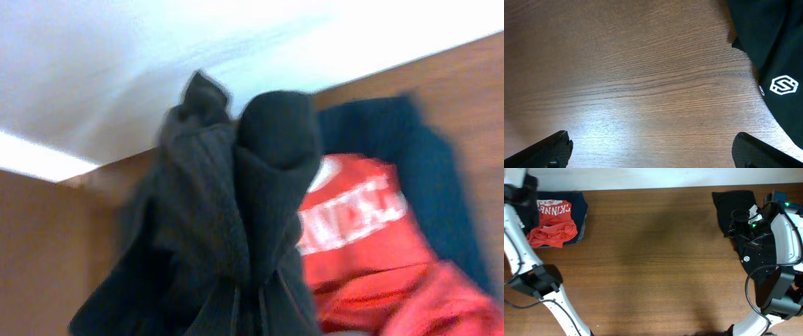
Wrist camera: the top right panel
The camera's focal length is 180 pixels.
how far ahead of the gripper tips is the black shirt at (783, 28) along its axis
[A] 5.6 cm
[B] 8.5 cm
B
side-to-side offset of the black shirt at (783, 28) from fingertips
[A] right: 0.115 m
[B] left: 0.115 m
A
